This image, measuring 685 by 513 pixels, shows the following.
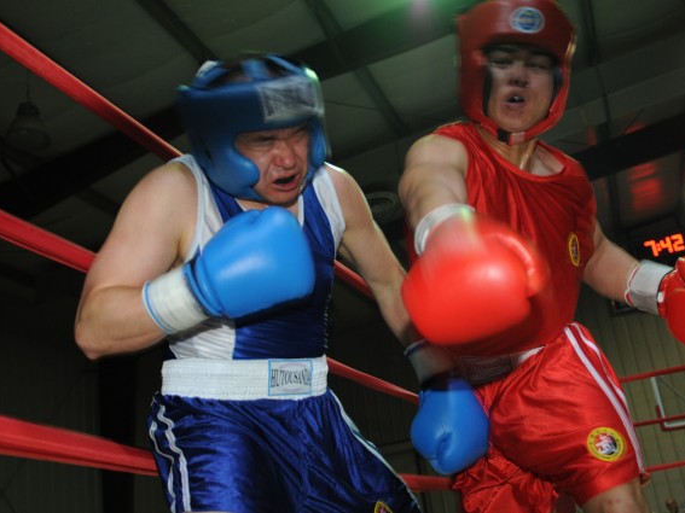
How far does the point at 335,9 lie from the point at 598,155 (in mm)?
3818

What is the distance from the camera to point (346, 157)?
8016 millimetres

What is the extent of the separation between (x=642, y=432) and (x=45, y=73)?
10751mm

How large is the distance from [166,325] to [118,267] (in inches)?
6.5

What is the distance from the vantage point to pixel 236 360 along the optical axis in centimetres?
140

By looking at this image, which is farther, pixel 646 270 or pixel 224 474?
pixel 646 270

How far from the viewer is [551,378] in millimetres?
1762

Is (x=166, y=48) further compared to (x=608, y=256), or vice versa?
(x=166, y=48)

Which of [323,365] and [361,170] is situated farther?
[361,170]

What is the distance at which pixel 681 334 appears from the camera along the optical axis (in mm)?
1887

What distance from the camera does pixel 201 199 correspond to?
143 centimetres

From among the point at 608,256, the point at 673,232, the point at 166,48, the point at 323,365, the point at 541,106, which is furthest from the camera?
the point at 673,232

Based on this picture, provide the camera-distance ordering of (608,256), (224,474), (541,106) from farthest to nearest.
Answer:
(608,256) → (541,106) → (224,474)

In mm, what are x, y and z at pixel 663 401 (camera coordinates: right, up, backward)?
(4536, -2046, -10630)

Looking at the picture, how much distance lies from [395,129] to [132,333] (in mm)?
6767

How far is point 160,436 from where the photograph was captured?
4.37 ft

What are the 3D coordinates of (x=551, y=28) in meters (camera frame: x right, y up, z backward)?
(0.49, 0.54, -1.78)

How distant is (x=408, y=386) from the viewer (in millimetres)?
12433

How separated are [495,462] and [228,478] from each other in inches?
33.5

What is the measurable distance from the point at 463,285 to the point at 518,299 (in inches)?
3.6

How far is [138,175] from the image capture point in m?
7.43

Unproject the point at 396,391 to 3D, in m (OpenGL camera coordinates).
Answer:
(0.17, -0.43, -2.38)

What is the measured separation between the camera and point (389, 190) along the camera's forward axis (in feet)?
25.9
